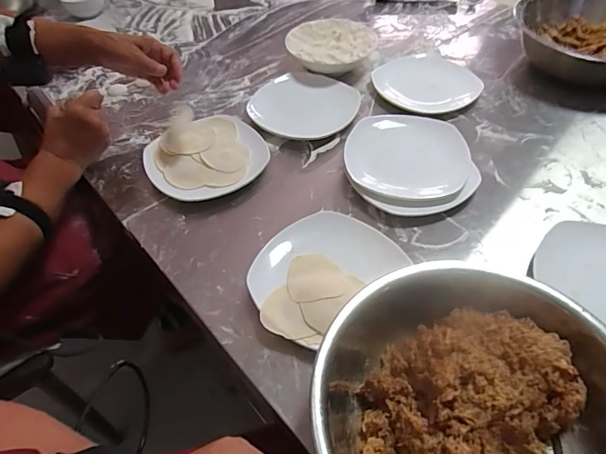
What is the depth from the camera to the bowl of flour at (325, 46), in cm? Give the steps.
Edge pixels: (284, 44), (377, 44)
True span across the view ~ 18.5 cm
Span in the image = 377 - 284 = 93 px
Focal length ~ 420 px
Depth = focal length * true span / span in the image = 420 * 18.5 / 93 = 83.5 cm
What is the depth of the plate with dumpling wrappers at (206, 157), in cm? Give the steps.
Edge pixels: (149, 180), (262, 138)
True span across the view ~ 19.1 cm
Span in the image = sqrt((262 - 149)**2 + (180 - 138)**2) = 121 px
Depth = focal length * true span / span in the image = 420 * 19.1 / 121 = 66.3 cm
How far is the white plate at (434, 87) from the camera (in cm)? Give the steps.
Edge pixels: (377, 92), (478, 77)
True span across the view ~ 18.9 cm
Span in the image = sqrt((478 - 377)**2 + (92 - 77)**2) = 102 px
Depth = focal length * true span / span in the image = 420 * 18.9 / 102 = 77.8 cm
